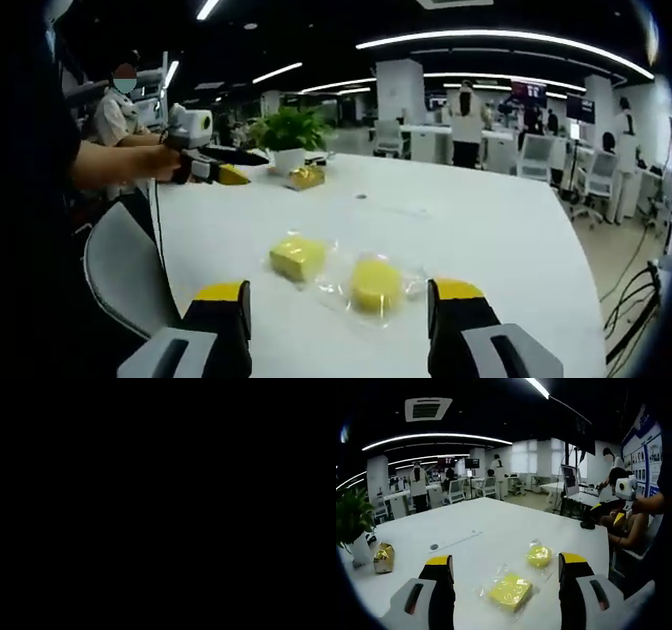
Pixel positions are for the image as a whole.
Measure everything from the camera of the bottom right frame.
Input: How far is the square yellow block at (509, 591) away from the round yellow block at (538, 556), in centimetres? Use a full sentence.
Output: The round yellow block at (538, 556) lies at a distance from the square yellow block at (509, 591) of about 15.0 centimetres.
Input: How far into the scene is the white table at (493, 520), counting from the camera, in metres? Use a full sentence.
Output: The z-distance from the camera to the white table at (493, 520) is 0.650 metres.
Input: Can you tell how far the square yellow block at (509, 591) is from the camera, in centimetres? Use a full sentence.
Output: The square yellow block at (509, 591) is at a depth of 19.0 centimetres.
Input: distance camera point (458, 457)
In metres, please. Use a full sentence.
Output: Measured from the camera, point (458, 457) is 5.809 metres away.
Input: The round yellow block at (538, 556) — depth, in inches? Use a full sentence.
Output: The depth of the round yellow block at (538, 556) is 11.9 inches.
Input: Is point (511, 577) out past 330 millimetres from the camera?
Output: nope
